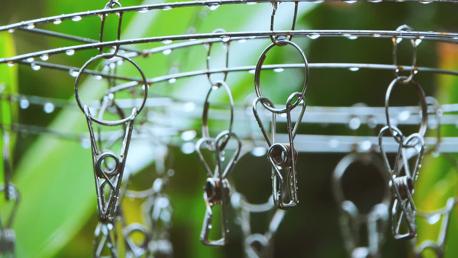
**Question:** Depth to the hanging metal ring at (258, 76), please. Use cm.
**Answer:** 29.6 cm

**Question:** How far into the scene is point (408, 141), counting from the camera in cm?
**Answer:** 34.3 cm

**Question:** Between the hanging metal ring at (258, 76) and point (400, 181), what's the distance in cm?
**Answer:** 9.1 cm

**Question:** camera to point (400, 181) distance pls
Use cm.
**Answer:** 32.5 cm

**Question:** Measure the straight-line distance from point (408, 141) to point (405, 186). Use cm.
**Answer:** 3.0 cm

